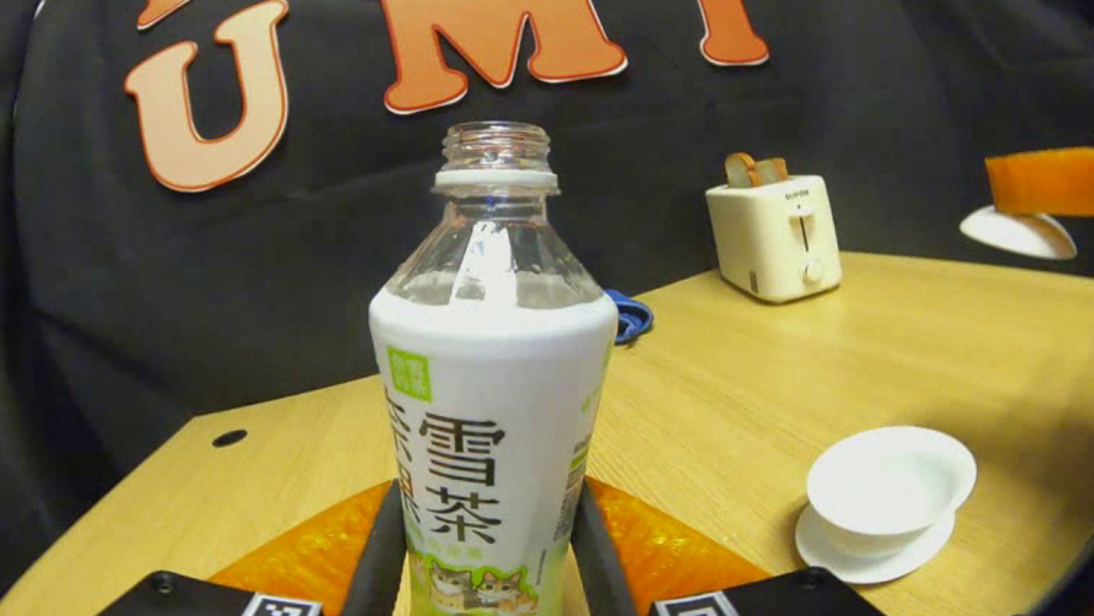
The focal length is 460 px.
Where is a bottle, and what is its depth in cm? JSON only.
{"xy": [489, 312], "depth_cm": 8.7}
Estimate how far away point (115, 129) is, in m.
0.502
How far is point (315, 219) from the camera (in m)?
0.559
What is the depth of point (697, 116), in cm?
61.8
